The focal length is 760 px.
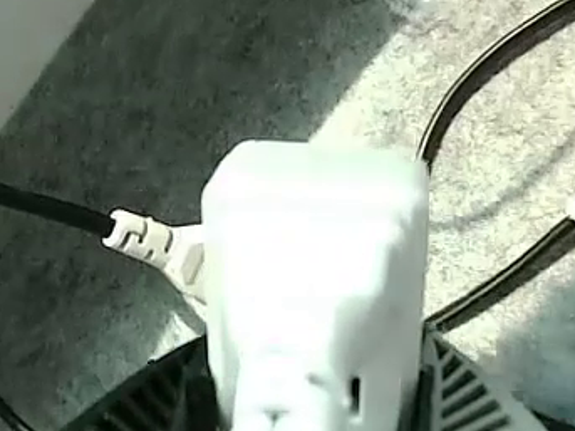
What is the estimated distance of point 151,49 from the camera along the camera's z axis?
269 millimetres

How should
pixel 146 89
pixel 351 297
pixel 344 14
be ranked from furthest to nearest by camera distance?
pixel 146 89
pixel 344 14
pixel 351 297

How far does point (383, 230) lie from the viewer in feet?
0.35

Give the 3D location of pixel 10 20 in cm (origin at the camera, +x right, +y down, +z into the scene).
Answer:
(-9.7, -6.8, 26.9)

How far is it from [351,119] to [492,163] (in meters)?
0.04

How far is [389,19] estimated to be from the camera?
0.23 meters

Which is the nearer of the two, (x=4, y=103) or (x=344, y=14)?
(x=344, y=14)

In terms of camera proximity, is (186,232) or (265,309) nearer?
(265,309)

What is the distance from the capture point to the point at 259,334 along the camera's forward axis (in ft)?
0.34

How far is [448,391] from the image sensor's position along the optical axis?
4.33 inches

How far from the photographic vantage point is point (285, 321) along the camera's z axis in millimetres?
104

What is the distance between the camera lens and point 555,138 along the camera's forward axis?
0.20 m

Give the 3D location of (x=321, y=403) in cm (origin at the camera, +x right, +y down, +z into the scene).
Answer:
(0.4, 2.5, 9.9)

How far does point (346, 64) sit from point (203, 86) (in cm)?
5.2

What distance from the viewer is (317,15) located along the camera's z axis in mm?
240

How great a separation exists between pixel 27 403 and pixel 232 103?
0.404ft

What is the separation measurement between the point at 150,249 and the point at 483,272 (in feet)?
0.28
